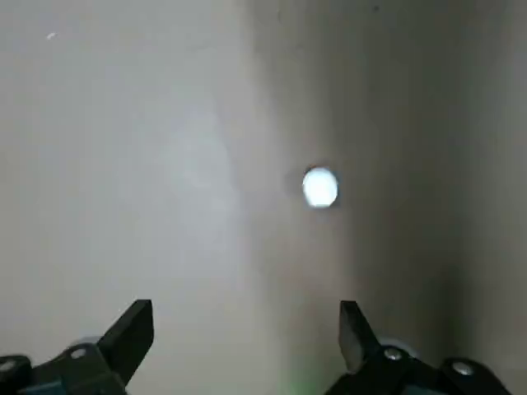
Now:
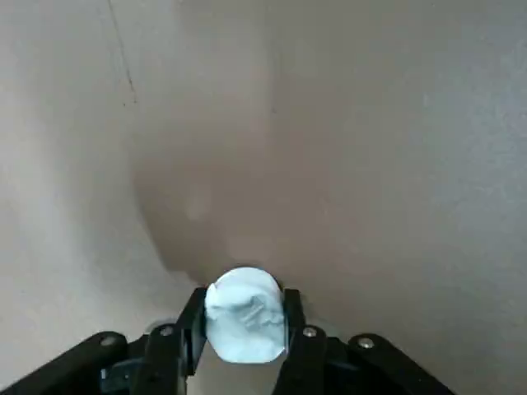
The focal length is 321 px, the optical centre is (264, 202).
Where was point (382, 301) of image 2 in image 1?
[373, 183]
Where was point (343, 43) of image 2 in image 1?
[356, 81]
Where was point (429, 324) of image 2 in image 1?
[394, 193]
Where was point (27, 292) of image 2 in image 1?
[229, 184]
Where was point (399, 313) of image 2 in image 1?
[381, 188]
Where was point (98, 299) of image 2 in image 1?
[257, 186]
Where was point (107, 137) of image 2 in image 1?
[268, 119]
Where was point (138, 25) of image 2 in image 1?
[283, 78]
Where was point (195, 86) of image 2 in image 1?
[302, 99]
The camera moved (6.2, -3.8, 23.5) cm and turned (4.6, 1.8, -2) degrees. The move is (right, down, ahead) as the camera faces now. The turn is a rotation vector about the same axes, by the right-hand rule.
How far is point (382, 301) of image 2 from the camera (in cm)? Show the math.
Same point in image 1: (373, 183)
Lens distortion: small
Without the rotation = (373, 183) rotated by (-4.6, -1.8, 2) degrees = (362, 212)
Disparity in y = 212 - 301 = -89 px
Pixels from centre = 212 - 202 = 10 px
Depth = (focal length * move down - pixels from centre * move ahead) / disparity = (321 * (-3.8) - 10 * 23.5) / (-89) = (-1219.8 - 235) / (-89) = -1454.8 / (-89) = 16.3 cm
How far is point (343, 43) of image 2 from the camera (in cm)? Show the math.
Same point in image 1: (356, 81)
Lens distortion: small
Without the rotation = (356, 81) rotated by (-4.6, -1.8, 2) degrees = (347, 113)
Disparity in y = 113 - 43 = 70 px
Pixels from centre = 113 - 202 = -89 px
Depth = (focal length * move down - pixels from centre * move ahead) / disparity = (321 * (-3.8) - (-89) * 23.5) / 70 = (-1219.8 - (-2091.5)) / 70 = 871.7 / 70 = 12.5 cm
